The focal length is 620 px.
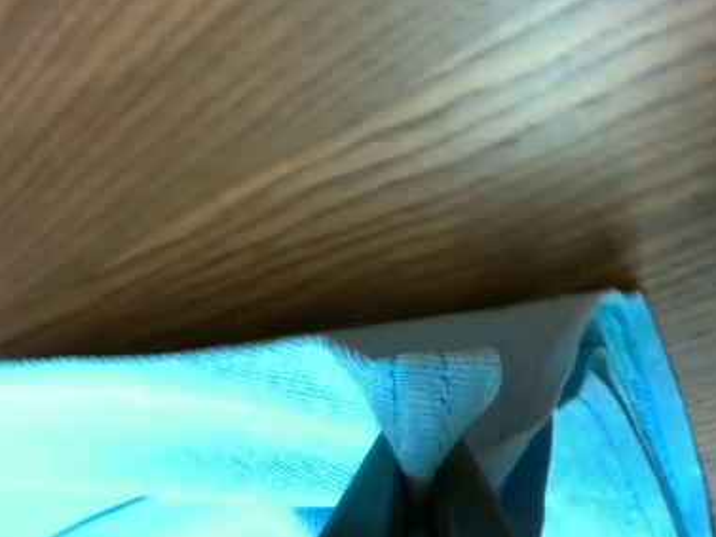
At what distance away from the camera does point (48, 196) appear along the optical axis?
0.285m

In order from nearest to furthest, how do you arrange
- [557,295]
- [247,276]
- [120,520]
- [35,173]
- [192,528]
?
[557,295]
[247,276]
[35,173]
[192,528]
[120,520]

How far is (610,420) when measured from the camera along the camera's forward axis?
196mm

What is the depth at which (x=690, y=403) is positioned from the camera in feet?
0.634

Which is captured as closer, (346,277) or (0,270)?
(346,277)

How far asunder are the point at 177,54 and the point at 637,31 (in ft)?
0.530

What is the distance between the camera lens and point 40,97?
26.9cm

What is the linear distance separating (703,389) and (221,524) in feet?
0.731

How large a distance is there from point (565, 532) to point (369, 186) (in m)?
0.143

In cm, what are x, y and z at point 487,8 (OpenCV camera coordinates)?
(3.9, -7.9, 18.1)

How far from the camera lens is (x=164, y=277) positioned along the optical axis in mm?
272

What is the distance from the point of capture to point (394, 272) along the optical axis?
224mm

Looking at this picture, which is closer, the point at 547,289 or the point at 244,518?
the point at 547,289

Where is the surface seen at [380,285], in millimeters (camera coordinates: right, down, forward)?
(9, 6, 228)

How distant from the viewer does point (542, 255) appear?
0.650 ft

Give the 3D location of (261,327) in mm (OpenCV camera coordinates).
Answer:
(-39, 24, 258)

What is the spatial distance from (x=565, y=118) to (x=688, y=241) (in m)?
0.053

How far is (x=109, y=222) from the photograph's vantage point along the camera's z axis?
0.275 m

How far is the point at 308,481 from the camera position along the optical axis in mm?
263

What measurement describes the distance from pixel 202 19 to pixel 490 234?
0.129 m

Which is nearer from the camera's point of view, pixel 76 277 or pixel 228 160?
pixel 228 160

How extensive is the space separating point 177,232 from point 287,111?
0.246ft

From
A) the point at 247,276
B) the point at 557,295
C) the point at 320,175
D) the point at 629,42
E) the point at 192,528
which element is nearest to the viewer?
the point at 629,42
